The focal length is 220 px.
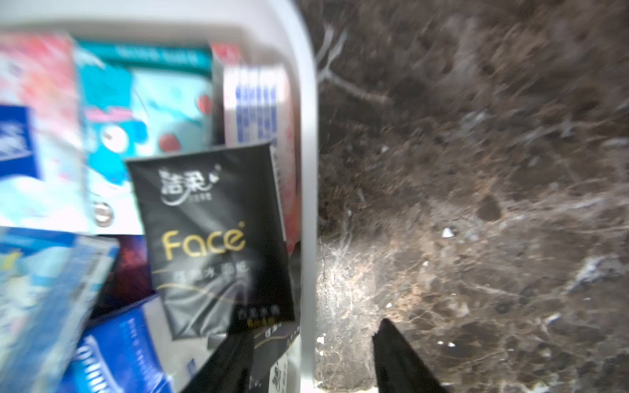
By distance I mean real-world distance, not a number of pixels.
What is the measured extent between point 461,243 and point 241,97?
15.9cm

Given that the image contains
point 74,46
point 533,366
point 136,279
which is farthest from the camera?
point 533,366

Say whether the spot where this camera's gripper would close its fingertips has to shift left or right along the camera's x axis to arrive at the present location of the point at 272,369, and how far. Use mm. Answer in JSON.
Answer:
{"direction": "left", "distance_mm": 23}

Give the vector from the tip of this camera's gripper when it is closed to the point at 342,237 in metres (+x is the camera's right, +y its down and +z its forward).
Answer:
(0.021, -0.027, 0.058)

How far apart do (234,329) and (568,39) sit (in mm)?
230

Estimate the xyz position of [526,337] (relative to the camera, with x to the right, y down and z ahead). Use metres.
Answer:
(0.156, 0.092, 0.159)

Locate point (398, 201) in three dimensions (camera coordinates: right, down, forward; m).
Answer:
(0.059, 0.001, 0.148)

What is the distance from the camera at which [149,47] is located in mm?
85

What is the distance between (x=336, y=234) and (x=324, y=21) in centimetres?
12.6

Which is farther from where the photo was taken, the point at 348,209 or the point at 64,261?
the point at 348,209

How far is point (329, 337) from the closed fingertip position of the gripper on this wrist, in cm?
8.3

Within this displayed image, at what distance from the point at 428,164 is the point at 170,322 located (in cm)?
15.5

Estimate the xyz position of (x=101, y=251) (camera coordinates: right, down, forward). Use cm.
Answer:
(-10.0, 2.2, 10.5)

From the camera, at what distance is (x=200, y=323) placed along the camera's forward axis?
0.08m

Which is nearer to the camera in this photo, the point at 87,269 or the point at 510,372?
the point at 87,269

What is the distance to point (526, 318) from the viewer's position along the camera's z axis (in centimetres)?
15.7

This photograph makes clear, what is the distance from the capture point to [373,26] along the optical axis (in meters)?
0.13

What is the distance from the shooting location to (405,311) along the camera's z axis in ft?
0.52

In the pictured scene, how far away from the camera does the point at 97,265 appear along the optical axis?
0.10 meters

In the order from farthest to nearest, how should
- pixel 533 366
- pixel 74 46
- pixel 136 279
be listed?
pixel 533 366 > pixel 136 279 > pixel 74 46

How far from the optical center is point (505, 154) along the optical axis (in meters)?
0.14

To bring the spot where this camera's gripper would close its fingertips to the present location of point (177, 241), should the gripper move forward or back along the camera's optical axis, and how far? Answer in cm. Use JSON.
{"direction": "back", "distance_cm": 2.3}

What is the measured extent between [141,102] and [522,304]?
24.9 cm

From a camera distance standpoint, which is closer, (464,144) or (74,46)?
(74,46)

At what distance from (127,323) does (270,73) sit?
0.417 feet

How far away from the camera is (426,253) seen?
15.2 cm

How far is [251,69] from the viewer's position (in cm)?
8.9
